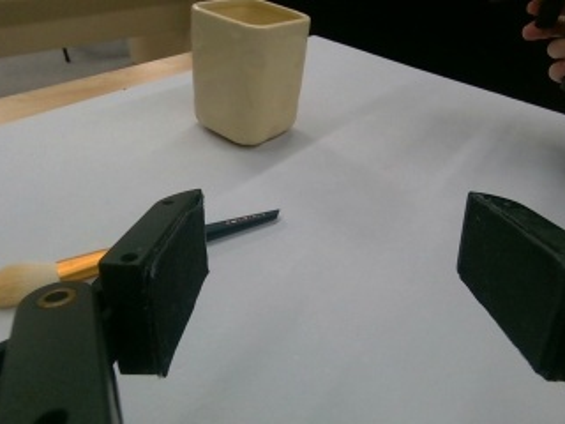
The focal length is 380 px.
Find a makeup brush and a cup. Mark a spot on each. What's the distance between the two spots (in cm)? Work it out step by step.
Makeup brush: at (23, 278), depth ≈ 21.1 cm
Cup: at (249, 32), depth ≈ 29.6 cm
Gap across the image ≈ 21.0 cm
Depth gap = 29.6 − 21.1 = 8.5 cm
Total distance = √(gap across the image² + depth gap²) = √(21.0² + 8.5²) = 22.7 cm
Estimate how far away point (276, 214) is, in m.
0.291
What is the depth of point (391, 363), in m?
0.214
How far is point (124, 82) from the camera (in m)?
0.498
